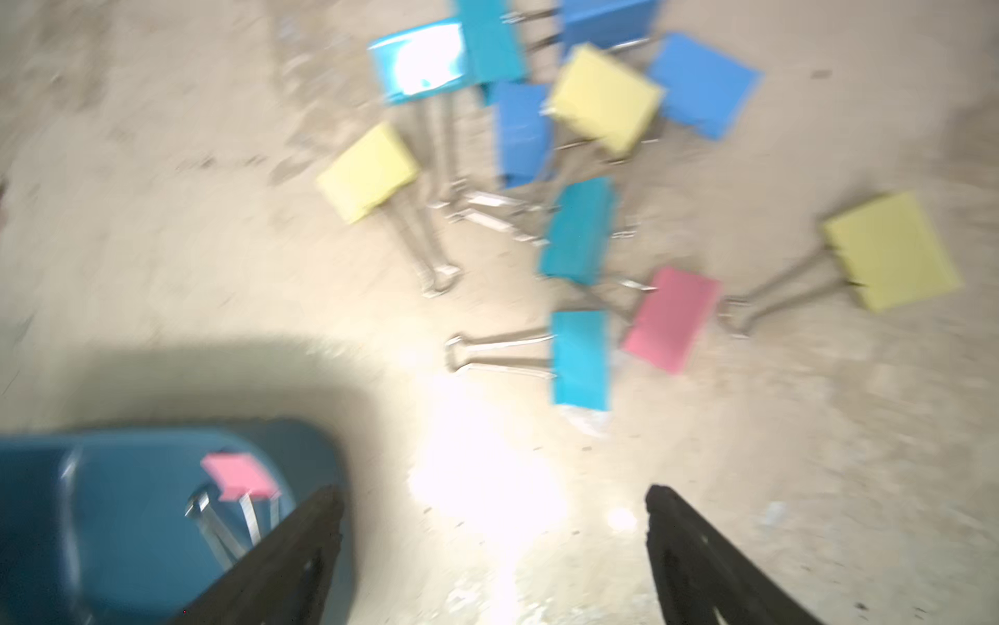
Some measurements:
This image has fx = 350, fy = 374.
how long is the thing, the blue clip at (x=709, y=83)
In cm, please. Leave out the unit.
5.3
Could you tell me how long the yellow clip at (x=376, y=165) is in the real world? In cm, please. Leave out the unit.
5.7
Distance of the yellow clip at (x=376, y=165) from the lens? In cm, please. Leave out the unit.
21.3
